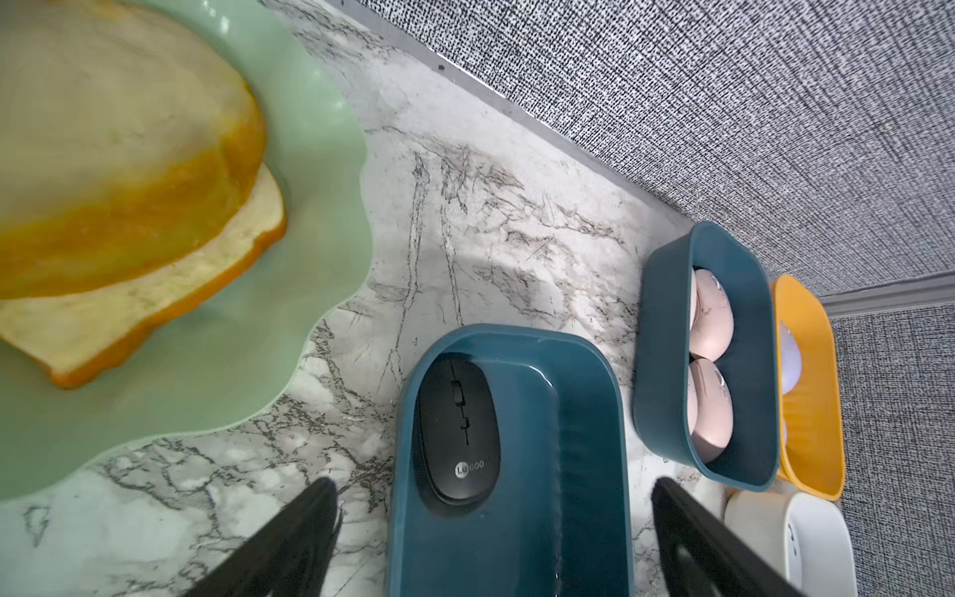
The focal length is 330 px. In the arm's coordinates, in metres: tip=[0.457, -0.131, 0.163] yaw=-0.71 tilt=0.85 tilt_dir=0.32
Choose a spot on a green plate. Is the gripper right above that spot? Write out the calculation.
Green plate: at (311, 258)
Going straight down, the gripper lands at: (403, 449)
Gap right in the image ≈ -0.048 m
Gap up in the image ≈ 0.097 m
Image right, in the arm's axes = (cos(yaw), sin(yaw)) = (cos(-0.71), sin(-0.71)) = (0.758, -0.652)
Image up, in the arm's axes = (-sin(yaw), cos(yaw)) = (0.652, 0.758)
Move = gap right × image right + gap up × image up = -0.048 × (0.758, -0.652) + 0.097 × (0.652, 0.758) = (0.027, 0.105) m
New position = tip + move = (0.457, -0.131) + (0.027, 0.105) = (0.484, -0.026) m
Length of the move = √(0.027² + 0.105²) = 0.108 m
Lined up (within 0.02 m)? 0.108 ≥ 0.02, so no
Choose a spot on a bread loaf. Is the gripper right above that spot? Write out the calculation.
Bread loaf: at (129, 180)
Going straight down, the gripper lands at: (403, 449)
Gap right in the image ≈ -0.110 m
Gap up in the image ≈ 0.098 m
Image right, in the arm's axes = (cos(yaw), sin(yaw)) = (cos(-0.71), sin(-0.71)) = (0.758, -0.652)
Image up, in the arm's axes = (-sin(yaw), cos(yaw)) = (0.652, 0.758)
Move = gap right × image right + gap up × image up = -0.110 × (0.758, -0.652) + 0.098 × (0.652, 0.758) = (-0.019, 0.146) m
New position = tip + move = (0.457, -0.131) + (-0.019, 0.146) = (0.438, 0.015) m
Length of the move = √((-0.019)² + 0.146²) = 0.147 m
Lined up (within 0.02 m)? 0.147 ≥ 0.02, so no
